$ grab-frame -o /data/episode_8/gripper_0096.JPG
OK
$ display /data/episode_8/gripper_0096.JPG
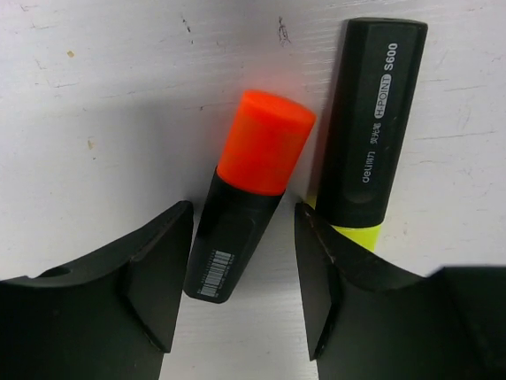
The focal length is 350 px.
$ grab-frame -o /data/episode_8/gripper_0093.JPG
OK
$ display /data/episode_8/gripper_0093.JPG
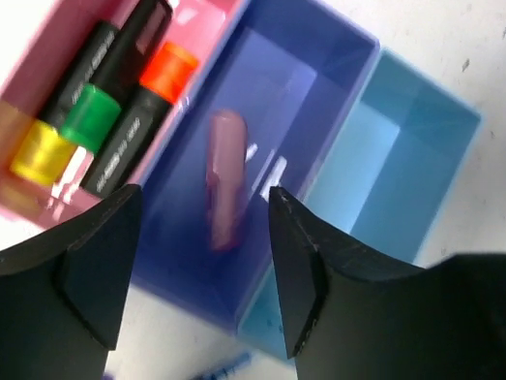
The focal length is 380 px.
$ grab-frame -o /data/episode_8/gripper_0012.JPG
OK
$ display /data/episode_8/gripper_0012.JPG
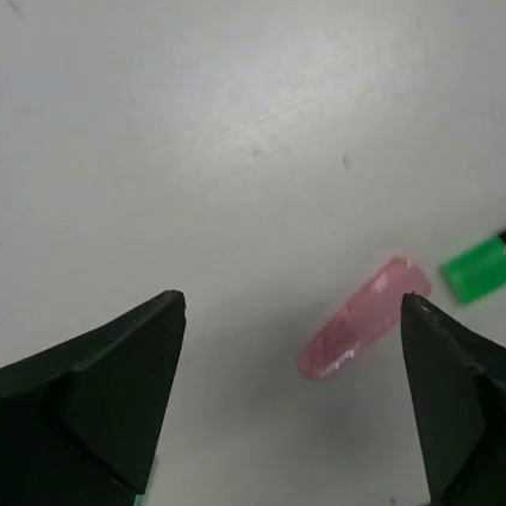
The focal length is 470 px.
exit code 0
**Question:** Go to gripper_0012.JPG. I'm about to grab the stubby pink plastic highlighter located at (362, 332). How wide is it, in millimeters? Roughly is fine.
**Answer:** approx. 26 mm

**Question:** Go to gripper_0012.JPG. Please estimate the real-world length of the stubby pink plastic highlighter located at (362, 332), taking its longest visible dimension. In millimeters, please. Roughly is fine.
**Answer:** approx. 87 mm

